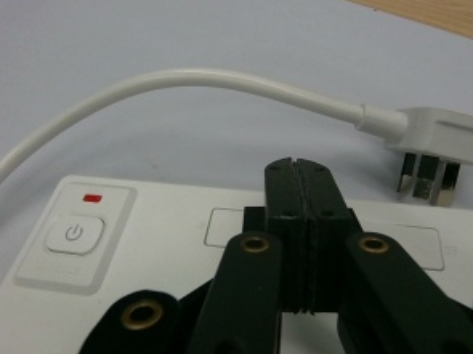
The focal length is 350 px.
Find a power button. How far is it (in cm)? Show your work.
Pixel: (74, 234)
Opposite edges: (73, 254), (76, 217)
Span in pixels = √((76 - 73)² + (254 - 217)²) = 37 px
Actual span ≈ 1.3 cm
Depth = focal length · actual span / span in pixels = 350 · 1.3 / 37 = 12.3 cm
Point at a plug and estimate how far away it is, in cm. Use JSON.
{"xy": [448, 138], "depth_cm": 12.1}
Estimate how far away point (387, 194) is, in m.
0.147
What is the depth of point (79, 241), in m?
0.114
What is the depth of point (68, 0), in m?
0.263
